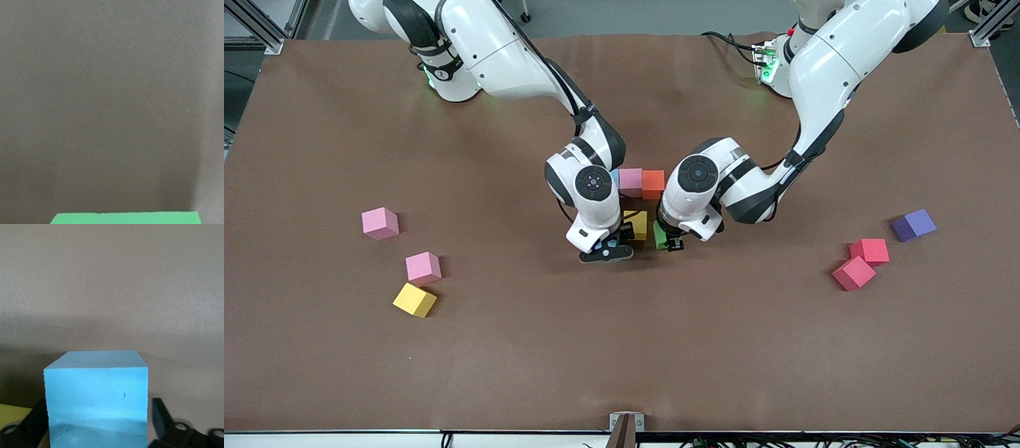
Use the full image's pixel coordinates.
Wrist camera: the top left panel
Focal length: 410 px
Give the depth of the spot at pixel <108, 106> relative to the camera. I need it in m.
Approximately 0.202 meters.
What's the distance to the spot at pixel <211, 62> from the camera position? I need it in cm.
Maybe 19.3 centimeters.
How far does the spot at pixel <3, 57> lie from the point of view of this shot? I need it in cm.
Its depth is about 20.8 centimeters.
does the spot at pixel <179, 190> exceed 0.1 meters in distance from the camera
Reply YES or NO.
YES
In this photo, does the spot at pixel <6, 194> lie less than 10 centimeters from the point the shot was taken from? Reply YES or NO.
NO
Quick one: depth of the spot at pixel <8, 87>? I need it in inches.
The depth is 8.2 inches.
